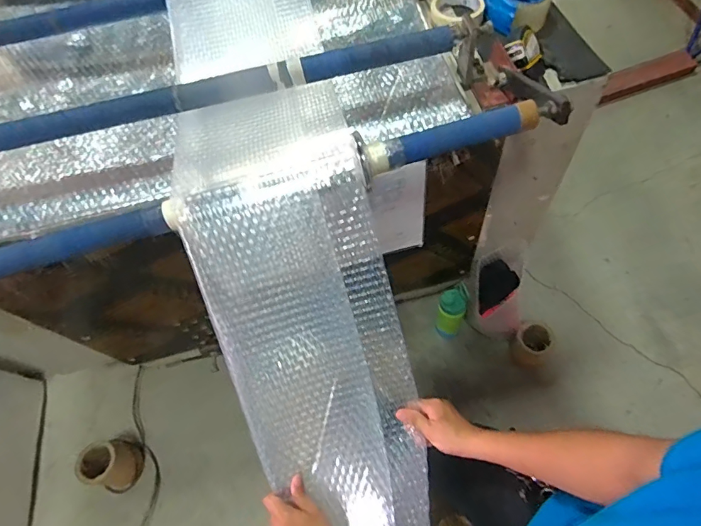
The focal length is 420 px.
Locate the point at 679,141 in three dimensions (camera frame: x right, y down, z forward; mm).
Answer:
(1161, -427, 1410)

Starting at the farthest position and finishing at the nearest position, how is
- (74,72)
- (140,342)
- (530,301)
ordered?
(530,301)
(140,342)
(74,72)

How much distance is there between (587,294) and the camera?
4.118ft

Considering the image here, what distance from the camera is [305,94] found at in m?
0.615

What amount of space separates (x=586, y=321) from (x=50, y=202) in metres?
1.316

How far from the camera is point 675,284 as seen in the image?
1225mm

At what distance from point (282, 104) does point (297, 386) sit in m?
0.390

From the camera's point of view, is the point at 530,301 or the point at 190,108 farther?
the point at 530,301

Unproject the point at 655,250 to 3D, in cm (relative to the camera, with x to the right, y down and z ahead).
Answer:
(97.4, -4.1, 128.2)

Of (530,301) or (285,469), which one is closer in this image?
(285,469)

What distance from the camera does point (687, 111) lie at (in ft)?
4.874

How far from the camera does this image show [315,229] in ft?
1.742

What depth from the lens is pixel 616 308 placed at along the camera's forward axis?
122.1 cm

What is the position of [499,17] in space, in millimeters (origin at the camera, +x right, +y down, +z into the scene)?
(264, -434, 731)

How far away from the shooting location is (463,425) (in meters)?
0.555

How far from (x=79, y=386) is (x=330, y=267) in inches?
45.35

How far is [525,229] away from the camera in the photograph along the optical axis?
103.1 cm

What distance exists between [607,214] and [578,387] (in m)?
0.567

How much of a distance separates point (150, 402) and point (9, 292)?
1.732 ft

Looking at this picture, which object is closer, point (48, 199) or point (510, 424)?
point (48, 199)

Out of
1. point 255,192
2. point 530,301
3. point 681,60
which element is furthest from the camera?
point 681,60

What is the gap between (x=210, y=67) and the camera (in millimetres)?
672

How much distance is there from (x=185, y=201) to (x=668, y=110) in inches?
68.72
